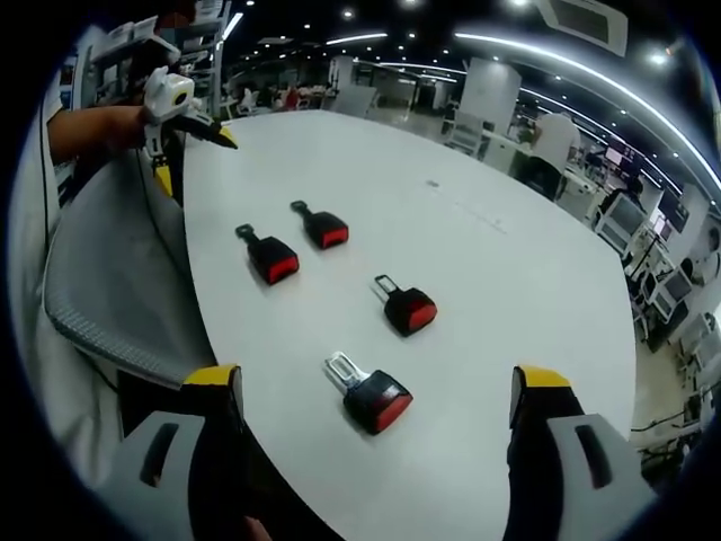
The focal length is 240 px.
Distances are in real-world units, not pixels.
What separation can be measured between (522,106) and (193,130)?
6.09 metres

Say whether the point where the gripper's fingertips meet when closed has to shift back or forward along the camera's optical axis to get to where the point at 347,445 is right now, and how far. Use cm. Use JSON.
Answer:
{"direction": "forward", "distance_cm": 5.0}

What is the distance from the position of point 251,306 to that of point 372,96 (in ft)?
5.59

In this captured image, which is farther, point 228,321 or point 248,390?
point 228,321

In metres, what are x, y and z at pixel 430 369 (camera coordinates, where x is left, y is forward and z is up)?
(-0.073, 0.250, -0.115)

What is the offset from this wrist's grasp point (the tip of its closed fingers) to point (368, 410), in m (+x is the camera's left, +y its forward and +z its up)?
(0.003, 0.058, -0.063)

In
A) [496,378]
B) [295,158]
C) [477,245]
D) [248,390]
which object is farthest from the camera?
[295,158]

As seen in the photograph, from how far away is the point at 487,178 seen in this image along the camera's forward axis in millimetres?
948

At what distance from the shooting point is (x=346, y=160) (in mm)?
750

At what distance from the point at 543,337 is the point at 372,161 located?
747 mm

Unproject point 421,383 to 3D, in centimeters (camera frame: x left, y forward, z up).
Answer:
(-6.0, 23.5, -12.6)

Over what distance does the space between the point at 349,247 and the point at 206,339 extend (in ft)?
0.87

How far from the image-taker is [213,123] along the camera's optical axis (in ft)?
0.90

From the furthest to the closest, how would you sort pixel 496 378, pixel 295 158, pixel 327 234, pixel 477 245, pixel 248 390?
1. pixel 295 158
2. pixel 477 245
3. pixel 327 234
4. pixel 496 378
5. pixel 248 390

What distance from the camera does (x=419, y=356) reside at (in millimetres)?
261

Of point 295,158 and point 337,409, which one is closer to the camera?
point 337,409

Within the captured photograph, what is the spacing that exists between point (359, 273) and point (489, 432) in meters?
0.28

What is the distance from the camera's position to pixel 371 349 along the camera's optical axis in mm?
260

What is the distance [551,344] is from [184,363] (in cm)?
50.7

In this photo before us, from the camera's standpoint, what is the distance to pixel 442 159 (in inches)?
39.36

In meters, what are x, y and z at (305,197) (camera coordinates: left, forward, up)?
(0.139, 0.513, 0.161)

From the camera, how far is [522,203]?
2.691 feet

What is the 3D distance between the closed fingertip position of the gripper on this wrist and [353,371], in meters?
0.12

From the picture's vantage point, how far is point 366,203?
20.95 inches

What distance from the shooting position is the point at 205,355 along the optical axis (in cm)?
22.0

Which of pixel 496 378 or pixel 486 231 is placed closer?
pixel 496 378

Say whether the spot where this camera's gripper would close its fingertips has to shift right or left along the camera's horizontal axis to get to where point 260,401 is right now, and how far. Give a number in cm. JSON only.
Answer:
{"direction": "left", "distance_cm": 10.9}
